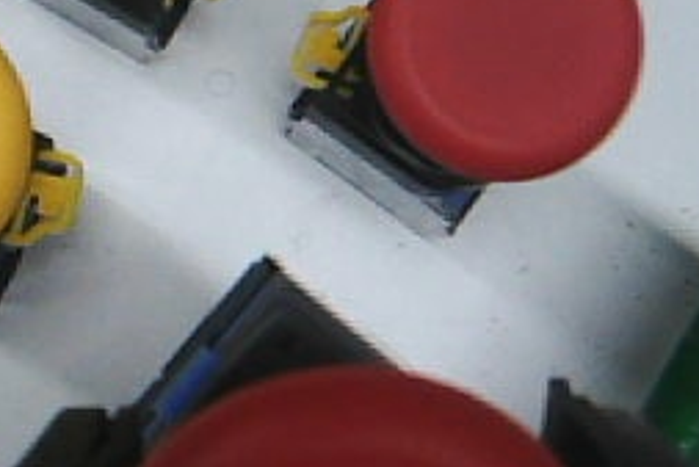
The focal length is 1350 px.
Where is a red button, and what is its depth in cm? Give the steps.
Position in the image: (506, 34)
Opposite edges: (368, 42), (642, 42)
Apparent size = 642 - 368 = 274 px
Physical size ~ 3.8 cm
Depth = focal length * physical size / apparent size = 1350 * 3.8 / 274 = 18.7 cm
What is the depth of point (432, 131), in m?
0.181
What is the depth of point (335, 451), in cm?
10.0
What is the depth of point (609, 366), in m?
0.259
